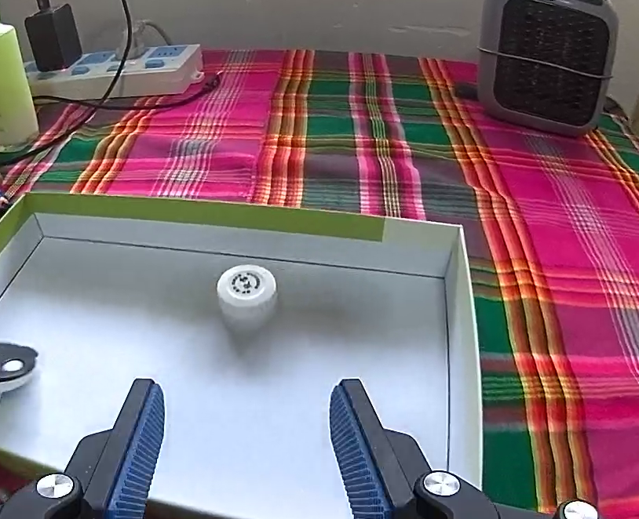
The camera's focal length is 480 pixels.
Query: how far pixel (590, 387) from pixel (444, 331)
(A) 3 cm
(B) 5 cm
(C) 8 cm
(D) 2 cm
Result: C
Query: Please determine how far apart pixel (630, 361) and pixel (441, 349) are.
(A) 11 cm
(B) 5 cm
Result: A
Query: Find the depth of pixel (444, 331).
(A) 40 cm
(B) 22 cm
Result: B
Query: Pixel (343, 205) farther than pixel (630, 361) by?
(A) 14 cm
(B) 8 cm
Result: B
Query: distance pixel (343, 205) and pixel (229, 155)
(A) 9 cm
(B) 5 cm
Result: A
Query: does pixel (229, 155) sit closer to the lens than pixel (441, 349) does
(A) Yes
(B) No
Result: B
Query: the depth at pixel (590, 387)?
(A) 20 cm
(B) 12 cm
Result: A
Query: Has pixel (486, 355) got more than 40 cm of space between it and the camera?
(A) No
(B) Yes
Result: A
